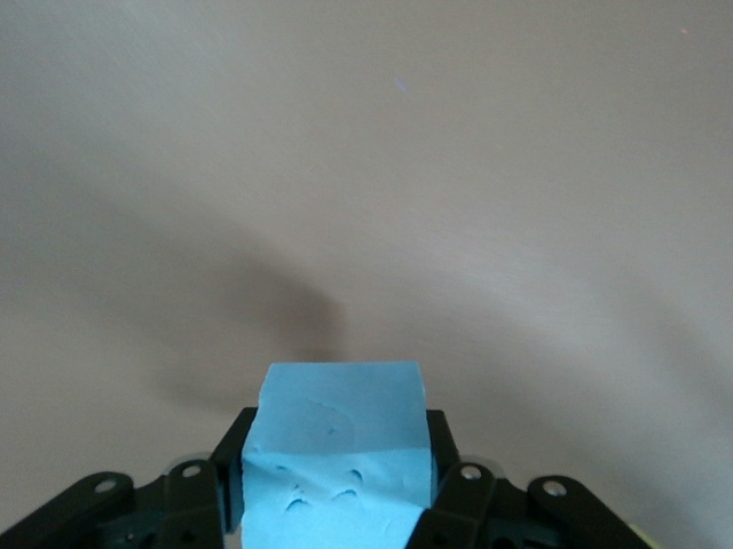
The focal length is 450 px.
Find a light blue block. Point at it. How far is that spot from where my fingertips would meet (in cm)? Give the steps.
Where the fingertips would meet: pixel (342, 447), depth: about 16.4 cm
Light blue block: pixel (337, 458), depth: about 12.9 cm
Forward = object depth - fingertip depth = 12.9 - 16.4 = -3.5 cm
Right of the fingertips: about 0.1 cm
Down from the fingertips: about -1.0 cm
Total distance = sqrt(forward^2 + right^2 + down^2) = sqrt((-3.5)^2 + 0.1^2 + (-1.0)^2) = 3.6 cm
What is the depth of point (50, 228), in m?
0.203
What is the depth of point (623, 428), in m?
0.283
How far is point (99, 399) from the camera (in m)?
0.222
